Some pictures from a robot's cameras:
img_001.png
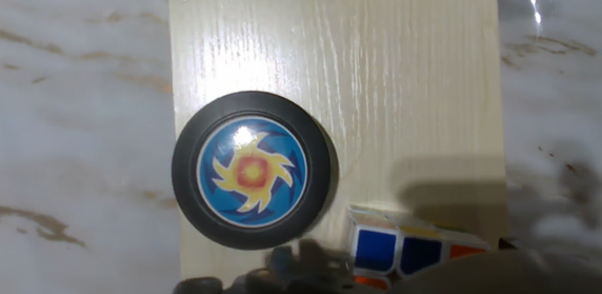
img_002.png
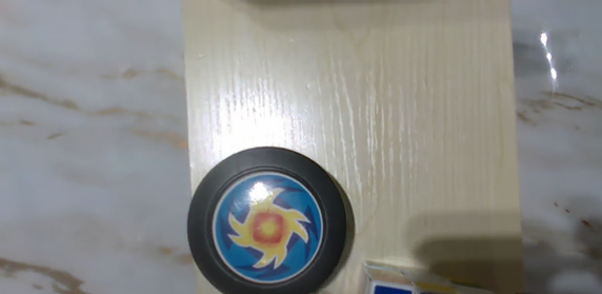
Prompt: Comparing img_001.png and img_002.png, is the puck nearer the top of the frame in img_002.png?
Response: no

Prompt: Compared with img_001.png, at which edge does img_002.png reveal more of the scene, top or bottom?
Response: top

